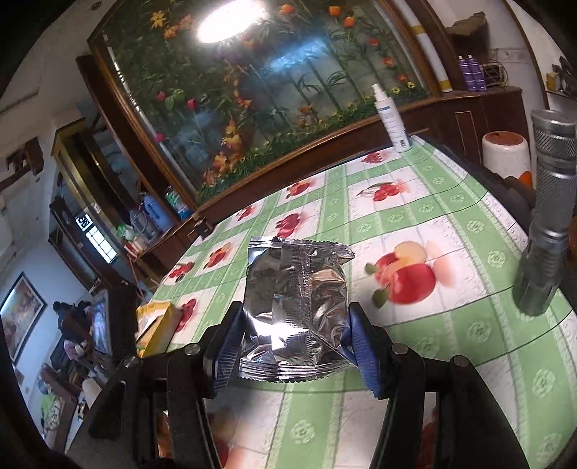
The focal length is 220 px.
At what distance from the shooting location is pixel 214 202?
1436 mm

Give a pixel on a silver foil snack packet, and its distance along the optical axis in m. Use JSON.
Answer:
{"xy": [296, 281], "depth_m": 0.127}

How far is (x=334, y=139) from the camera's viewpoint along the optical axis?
1107 mm

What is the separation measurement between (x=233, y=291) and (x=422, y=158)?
451 mm

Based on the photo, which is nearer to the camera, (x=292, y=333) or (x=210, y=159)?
(x=292, y=333)

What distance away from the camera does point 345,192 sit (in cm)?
43.3

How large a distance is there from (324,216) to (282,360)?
13.08 inches

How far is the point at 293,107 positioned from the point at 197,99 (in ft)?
2.049

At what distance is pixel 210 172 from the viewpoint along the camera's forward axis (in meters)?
1.411

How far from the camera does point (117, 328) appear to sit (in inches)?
4.58

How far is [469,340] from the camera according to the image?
12.6cm

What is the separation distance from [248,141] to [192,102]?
49.2cm

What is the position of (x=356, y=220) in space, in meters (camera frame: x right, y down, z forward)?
(0.097, -0.044, 0.338)

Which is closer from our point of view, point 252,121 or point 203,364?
point 203,364

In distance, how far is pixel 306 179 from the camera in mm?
612

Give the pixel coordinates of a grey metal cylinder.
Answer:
(548, 224)

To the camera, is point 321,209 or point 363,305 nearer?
point 363,305

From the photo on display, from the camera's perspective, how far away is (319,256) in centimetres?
13.9

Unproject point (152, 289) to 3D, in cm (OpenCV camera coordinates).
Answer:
(-167.6, 48.3, 220.5)
